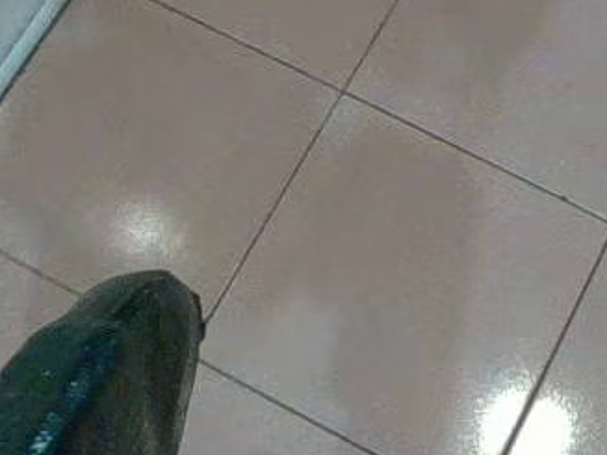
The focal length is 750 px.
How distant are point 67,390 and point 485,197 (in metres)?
0.684

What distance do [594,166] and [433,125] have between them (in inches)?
6.48

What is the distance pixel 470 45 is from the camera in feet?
2.560

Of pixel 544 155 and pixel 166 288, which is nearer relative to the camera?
pixel 166 288

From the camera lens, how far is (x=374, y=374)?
67.4cm

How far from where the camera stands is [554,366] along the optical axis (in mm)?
662

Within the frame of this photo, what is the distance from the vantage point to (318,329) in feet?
2.270

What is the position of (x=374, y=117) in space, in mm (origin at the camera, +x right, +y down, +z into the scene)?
(72, -108, 761)

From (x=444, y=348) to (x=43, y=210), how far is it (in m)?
0.399

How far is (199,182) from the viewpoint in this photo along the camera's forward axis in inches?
29.59

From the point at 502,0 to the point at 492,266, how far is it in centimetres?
29.1

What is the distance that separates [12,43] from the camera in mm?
820

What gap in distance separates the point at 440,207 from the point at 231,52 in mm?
267

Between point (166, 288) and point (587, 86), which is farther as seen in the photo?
point (587, 86)

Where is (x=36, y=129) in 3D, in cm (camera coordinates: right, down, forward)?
(-25.5, -9.3, 78.1)

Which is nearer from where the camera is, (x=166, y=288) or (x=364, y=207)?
(x=166, y=288)

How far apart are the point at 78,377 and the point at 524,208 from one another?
686 mm

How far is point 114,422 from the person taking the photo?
0.074 metres

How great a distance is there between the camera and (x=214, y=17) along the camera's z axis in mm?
814

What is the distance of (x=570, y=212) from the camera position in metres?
0.711

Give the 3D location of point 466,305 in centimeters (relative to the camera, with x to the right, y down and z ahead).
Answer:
(15.2, 7.2, 68.8)
